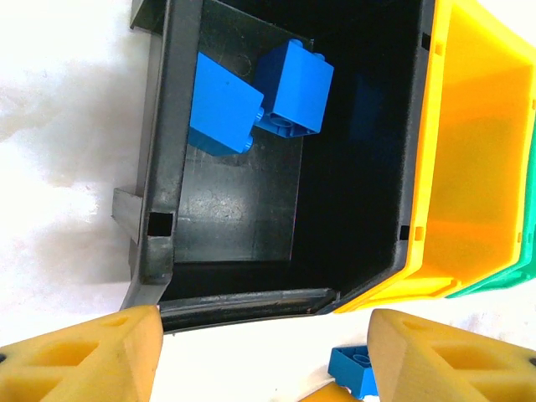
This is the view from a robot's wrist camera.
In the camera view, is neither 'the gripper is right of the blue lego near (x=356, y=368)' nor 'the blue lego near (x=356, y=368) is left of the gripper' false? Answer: No
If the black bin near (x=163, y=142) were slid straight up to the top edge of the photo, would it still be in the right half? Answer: No
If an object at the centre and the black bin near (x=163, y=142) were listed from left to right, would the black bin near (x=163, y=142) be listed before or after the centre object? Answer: Before
